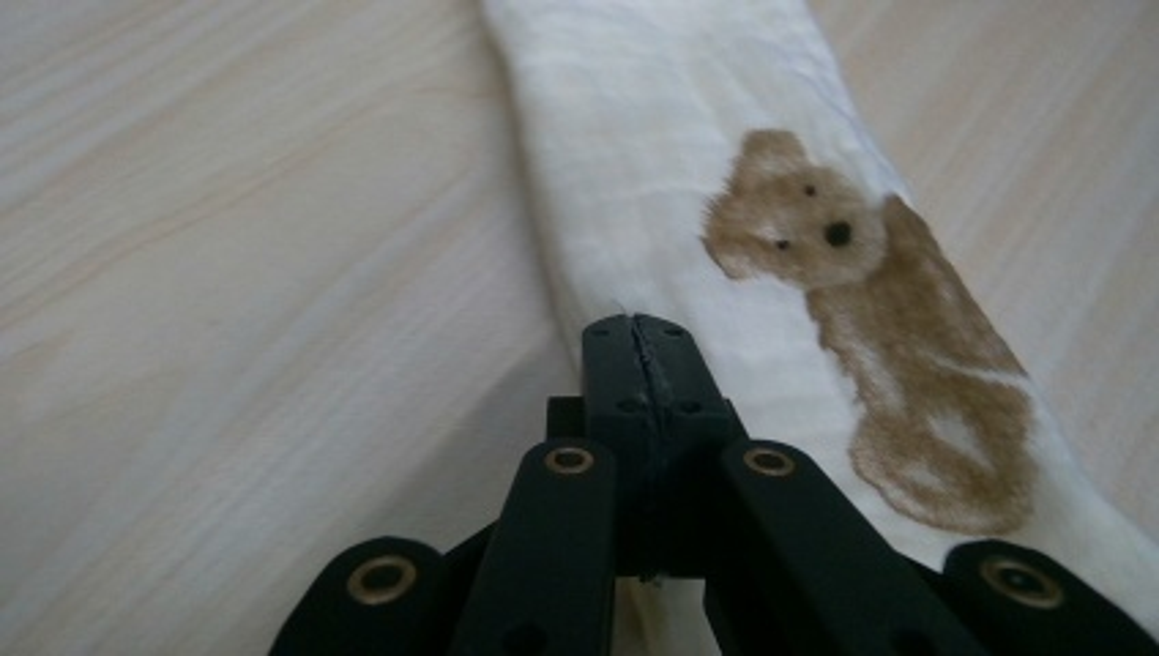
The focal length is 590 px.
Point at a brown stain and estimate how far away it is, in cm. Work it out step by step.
Location: (794, 228)
Edges: (749, 138), (1012, 528)
Apparent span = √((1012 − 749)² + (528 − 138)²) = 470 px
Actual span ≈ 8.3 cm
Distance = focal length × actual span ÷ apparent span = 590 × 8.3 ÷ 470 = 10.4 cm
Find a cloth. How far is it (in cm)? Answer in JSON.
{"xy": [731, 222], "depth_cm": 11.3}
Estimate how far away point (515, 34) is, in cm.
14.1
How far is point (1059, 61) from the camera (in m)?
0.158
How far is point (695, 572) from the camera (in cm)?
7.8
